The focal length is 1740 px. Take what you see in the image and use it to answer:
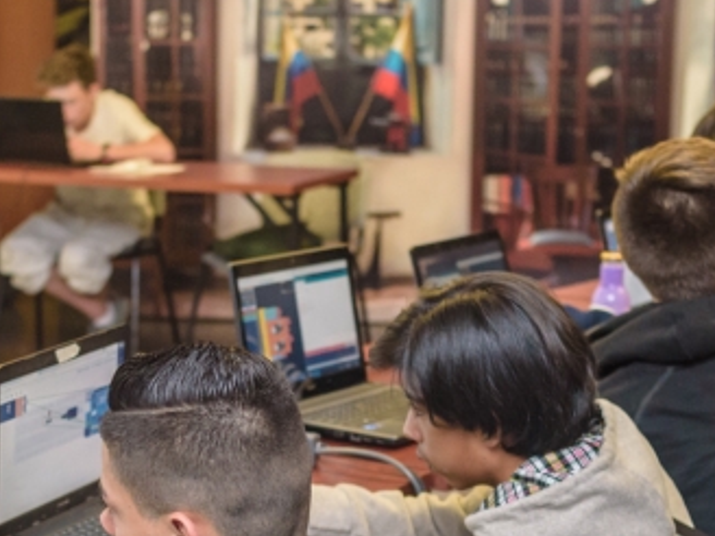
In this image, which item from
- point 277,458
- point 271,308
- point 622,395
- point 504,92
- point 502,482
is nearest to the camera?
point 277,458

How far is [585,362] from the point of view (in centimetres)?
200

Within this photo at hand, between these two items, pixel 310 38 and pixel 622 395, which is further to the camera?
pixel 310 38

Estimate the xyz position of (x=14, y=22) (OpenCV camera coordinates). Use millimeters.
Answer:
(-1426, -1016, 7274)

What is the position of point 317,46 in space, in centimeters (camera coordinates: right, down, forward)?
(-16, -86, 687)

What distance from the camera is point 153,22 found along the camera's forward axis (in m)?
7.11

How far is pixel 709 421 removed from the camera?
2.42m

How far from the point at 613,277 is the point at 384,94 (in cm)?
305

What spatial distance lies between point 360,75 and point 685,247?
173 inches

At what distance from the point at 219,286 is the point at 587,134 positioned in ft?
5.41

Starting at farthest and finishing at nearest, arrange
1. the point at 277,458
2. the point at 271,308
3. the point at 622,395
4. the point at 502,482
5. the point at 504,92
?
the point at 504,92
the point at 271,308
the point at 622,395
the point at 502,482
the point at 277,458

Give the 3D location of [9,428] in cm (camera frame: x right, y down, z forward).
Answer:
(-48, 22, 239)

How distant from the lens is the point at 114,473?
154cm

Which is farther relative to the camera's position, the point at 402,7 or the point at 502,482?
the point at 402,7

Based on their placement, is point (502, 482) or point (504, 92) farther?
point (504, 92)

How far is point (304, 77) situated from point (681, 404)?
4629 mm

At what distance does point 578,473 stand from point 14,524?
2.89 ft

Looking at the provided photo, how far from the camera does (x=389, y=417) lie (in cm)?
326

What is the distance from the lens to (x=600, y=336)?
2612mm

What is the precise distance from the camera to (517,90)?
21.6ft

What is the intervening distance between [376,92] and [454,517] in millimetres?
4498

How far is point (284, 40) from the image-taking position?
22.7ft

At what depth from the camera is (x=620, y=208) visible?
8.58ft
